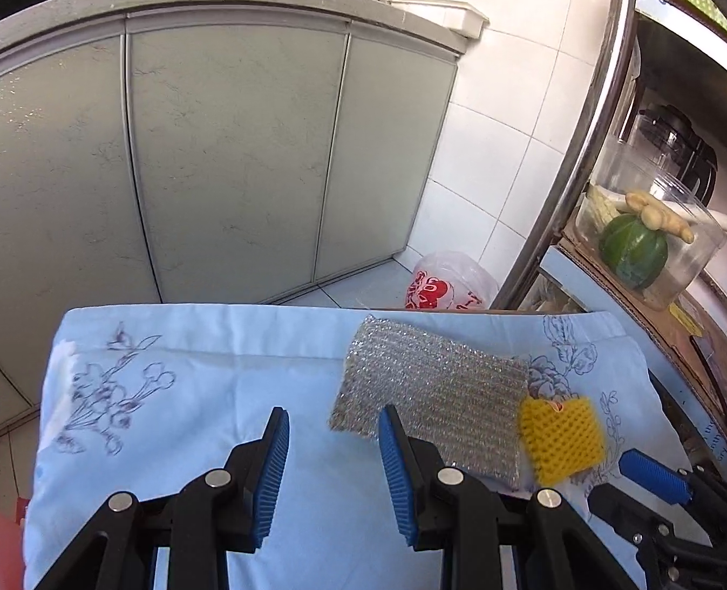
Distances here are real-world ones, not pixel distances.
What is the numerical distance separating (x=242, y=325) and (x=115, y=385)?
0.282 ft

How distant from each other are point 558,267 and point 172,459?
1.436 ft

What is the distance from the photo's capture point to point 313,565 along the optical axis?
11.3cm

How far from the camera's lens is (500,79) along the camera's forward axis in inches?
25.79

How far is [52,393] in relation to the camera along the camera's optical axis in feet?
0.40

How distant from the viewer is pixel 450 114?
80.3cm

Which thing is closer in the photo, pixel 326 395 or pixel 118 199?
pixel 326 395

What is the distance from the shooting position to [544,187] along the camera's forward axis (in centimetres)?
70.3

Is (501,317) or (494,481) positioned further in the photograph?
(501,317)

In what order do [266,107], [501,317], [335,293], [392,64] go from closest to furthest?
[501,317]
[266,107]
[392,64]
[335,293]

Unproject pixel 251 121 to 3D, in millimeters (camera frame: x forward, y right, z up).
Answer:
(497, -185, 308)

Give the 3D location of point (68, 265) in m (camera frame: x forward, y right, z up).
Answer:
(0.388, -0.481, 0.067)

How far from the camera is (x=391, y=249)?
1069 mm

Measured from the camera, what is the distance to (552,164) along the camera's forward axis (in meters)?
0.66

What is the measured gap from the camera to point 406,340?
204 mm

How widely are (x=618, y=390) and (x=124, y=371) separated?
387 mm

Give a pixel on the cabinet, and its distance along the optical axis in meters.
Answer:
(231,156), 0.513 meters

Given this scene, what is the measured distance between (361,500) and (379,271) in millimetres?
967
